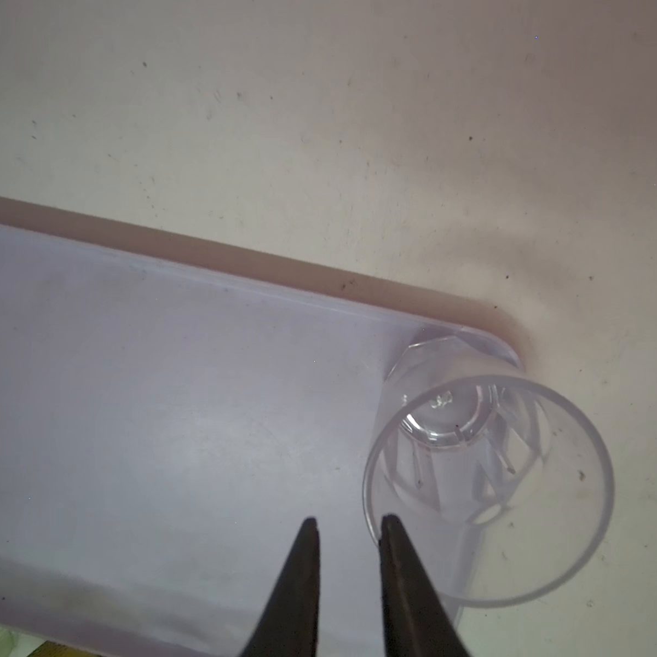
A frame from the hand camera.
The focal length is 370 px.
How deep is the tray at <133, 407> relative to the fingertips, in the gripper's pointing direction?
About 12.5 cm
The tray at <133, 407>: left or right of the hand?
Left
